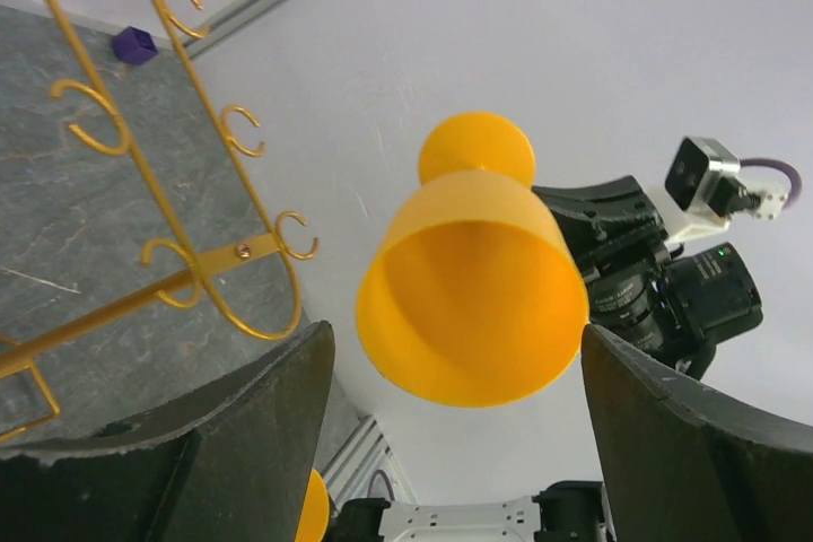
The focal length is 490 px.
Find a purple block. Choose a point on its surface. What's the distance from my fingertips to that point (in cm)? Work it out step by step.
Where the fingertips would meet: pixel (458, 333), depth ≈ 14.9 cm
Purple block: pixel (132, 44), depth ≈ 65.8 cm
Forward = object depth − fingertip depth = 65.8 − 14.9 = 50.9 cm
Right of the fingertips ≈ -45.2 cm
Down from the fingertips ≈ -33.0 cm
Total distance = √(forward² + right² + down²) = √(50.9² + (-45.2)² + (-33.0)²) = 75.6 cm
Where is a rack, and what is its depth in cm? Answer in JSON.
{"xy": [206, 264], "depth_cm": 24.0}
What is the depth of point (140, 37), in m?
0.664
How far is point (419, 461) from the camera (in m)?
0.944
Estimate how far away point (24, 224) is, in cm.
48.6
